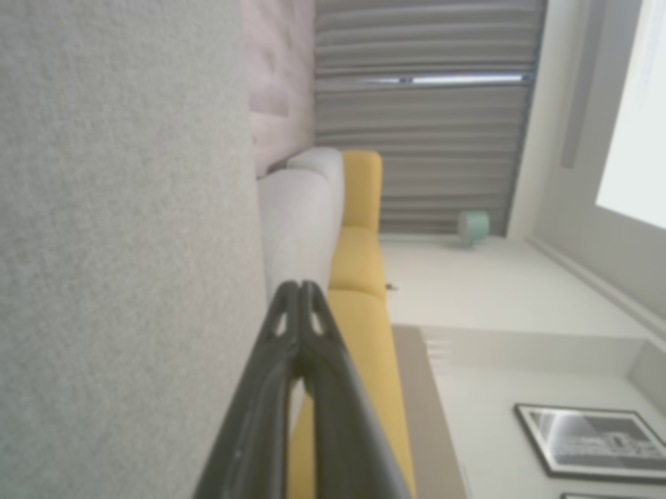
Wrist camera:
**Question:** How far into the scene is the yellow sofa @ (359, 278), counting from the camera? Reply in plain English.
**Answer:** Its depth is about 189.2 centimeters.

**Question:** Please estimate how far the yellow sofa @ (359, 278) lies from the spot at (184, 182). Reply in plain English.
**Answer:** ~172.2 centimeters

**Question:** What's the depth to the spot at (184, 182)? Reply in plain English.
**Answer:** About 19.7 centimeters from the camera.

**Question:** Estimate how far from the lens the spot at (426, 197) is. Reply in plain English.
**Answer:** I'd say 369.1 centimeters.

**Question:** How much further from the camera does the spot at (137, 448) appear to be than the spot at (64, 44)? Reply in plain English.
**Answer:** Something like 4.2 centimeters.

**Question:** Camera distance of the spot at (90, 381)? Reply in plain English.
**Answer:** Close to 12.6 centimeters.

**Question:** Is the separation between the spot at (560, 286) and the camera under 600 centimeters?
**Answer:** yes

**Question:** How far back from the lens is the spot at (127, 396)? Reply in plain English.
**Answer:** Its depth is about 14.8 centimeters.

